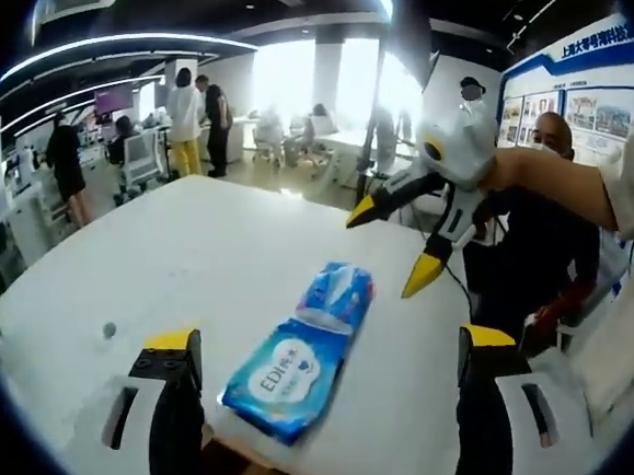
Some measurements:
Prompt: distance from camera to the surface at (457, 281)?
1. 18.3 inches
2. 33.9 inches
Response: 1

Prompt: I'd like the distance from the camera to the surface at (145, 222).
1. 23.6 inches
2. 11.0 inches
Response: 1

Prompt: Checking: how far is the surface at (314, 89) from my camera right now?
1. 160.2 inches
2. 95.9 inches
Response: 1

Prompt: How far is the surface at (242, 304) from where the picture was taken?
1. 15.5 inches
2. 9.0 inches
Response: 1

